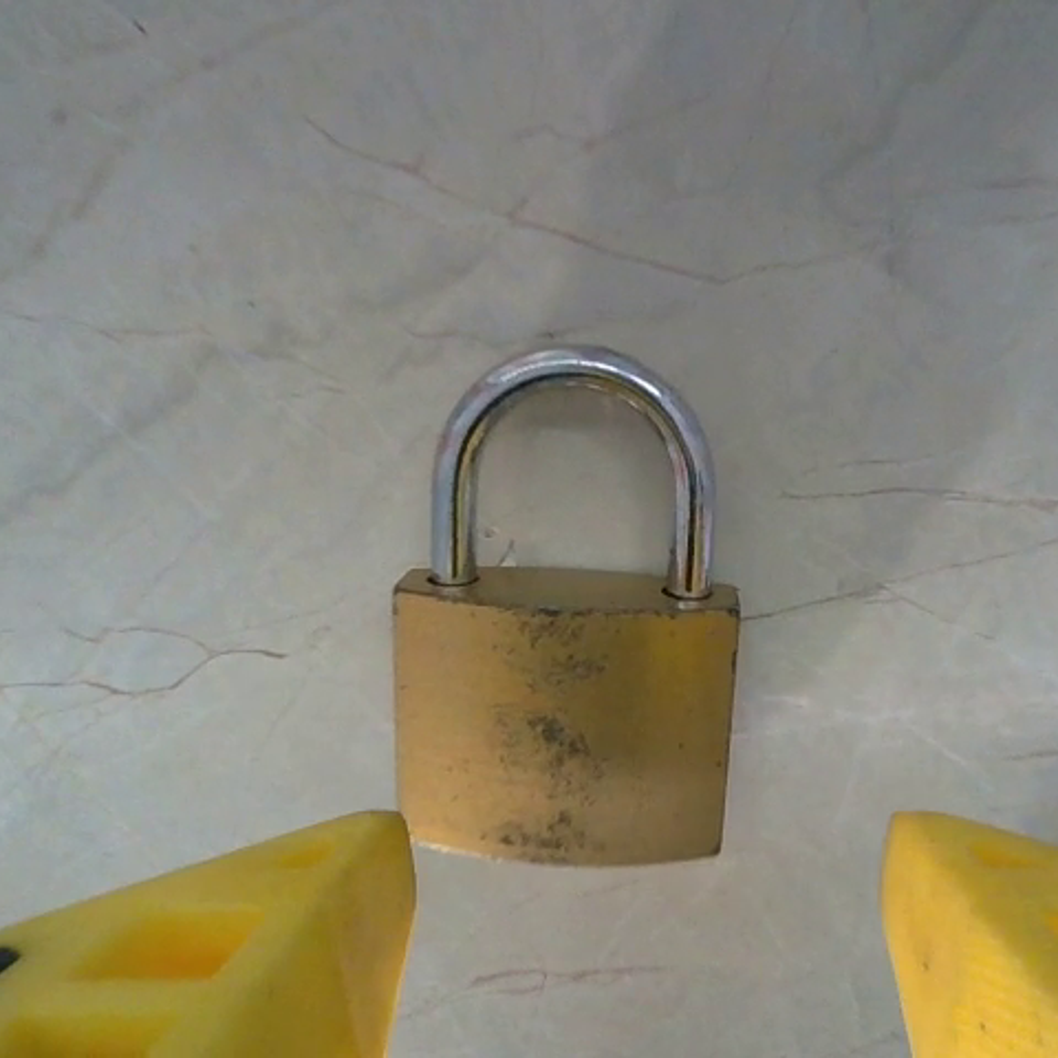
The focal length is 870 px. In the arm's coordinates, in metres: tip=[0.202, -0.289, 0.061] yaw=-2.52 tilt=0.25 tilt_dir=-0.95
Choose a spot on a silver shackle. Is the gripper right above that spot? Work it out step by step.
Silver shackle: at (580, 364)
Where the gripper would land: (645, 757)
Offset right in the picture ≈ -0.009 m
Offset up in the picture ≈ 0.052 m
Picture right, in the arm's axes = (cos(yaw), sin(yaw)) = (cos(-2.52), sin(-2.52)) = (-0.813, -0.582)
Picture up, in the arm's axes = (-sin(yaw), cos(yaw)) = (0.582, -0.813)
Move = offset right × picture right + offset up × picture up = -0.009 × (-0.813, -0.582) + 0.052 × (0.582, -0.813) = (0.038, -0.037) m
New position = tip + move = (0.202, -0.289) + (0.038, -0.037) = (0.240, -0.326) m
Length of the move = √(0.038² + (-0.037)²) = 0.053 m
Lined up (within 0.02 m)? 0.053 ≥ 0.02, so no
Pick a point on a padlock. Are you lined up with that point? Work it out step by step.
Padlock: at (567, 695)
Where the gripper would land: (645, 757)
Offset right in the picture ≈ -0.011 m
Offset up in the picture ≈ 0.009 m
Picture right, in the arm's axes = (cos(yaw), sin(yaw)) = (cos(-2.52), sin(-2.52)) = (-0.813, -0.582)
Picture up, in the arm's axes = (-sin(yaw), cos(yaw)) = (0.582, -0.813)
Move = offset right × picture right + offset up × picture up = -0.011 × (-0.813, -0.582) + 0.009 × (0.582, -0.813) = (0.014, -0.001) m
New position = tip + move = (0.202, -0.289) + (0.014, -0.001) = (0.216, -0.290) m
Length of the move = √(0.014² + (-0.001)²) = 0.014 m
Lined up (within 0.02 m)? 0.014 < 0.02, so yes
